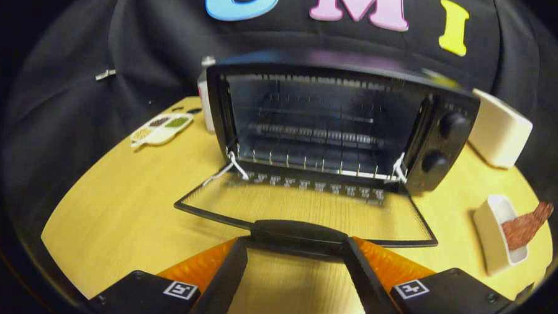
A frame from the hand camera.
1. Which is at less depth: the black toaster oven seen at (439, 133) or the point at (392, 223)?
The black toaster oven seen at (439, 133).
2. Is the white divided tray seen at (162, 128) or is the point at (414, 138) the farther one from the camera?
The white divided tray seen at (162, 128).
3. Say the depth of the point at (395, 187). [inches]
10.0 inches.
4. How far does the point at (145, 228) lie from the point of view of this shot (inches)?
8.6 inches.
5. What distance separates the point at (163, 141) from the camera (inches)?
15.9 inches.
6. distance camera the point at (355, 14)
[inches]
19.4 inches.
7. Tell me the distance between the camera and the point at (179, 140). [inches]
16.7 inches.
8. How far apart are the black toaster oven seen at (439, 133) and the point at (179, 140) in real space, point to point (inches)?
18.8 inches.
